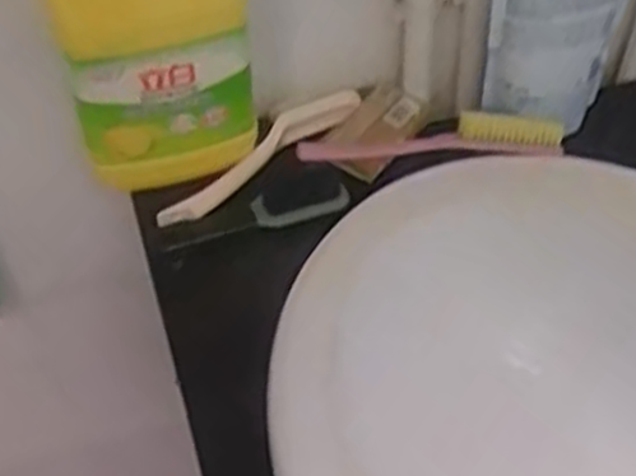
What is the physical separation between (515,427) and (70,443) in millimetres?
690

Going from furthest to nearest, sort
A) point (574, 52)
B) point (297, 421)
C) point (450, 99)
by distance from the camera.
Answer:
point (450, 99), point (574, 52), point (297, 421)

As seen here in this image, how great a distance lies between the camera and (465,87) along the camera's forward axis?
90.2cm

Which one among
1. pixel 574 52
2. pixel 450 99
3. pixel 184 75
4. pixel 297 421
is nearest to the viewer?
pixel 297 421

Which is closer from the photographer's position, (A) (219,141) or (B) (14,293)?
(A) (219,141)

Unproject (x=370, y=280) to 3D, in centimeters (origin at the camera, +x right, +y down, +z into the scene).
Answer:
(3.9, 3.2, 70.2)

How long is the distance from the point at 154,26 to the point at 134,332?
447 mm

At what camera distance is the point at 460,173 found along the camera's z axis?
0.737m

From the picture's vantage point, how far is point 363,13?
0.806m

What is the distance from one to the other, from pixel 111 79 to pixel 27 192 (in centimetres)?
19.7

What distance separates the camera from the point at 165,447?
48.67 inches

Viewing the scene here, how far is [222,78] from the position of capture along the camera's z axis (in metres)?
0.736

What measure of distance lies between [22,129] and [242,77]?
19.0cm

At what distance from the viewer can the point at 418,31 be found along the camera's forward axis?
0.816 meters

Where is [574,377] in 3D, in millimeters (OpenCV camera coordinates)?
(192, 105, 711)

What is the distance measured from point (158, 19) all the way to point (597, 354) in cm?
42.1

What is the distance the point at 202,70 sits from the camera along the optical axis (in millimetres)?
722

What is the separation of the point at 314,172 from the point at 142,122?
0.145m

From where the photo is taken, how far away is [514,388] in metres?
0.704

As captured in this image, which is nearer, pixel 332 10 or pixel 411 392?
pixel 411 392

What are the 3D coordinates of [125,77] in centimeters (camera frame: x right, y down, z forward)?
(-14.3, -11.9, 70.1)

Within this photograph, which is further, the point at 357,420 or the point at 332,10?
the point at 332,10

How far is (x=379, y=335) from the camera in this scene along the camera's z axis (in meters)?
0.690
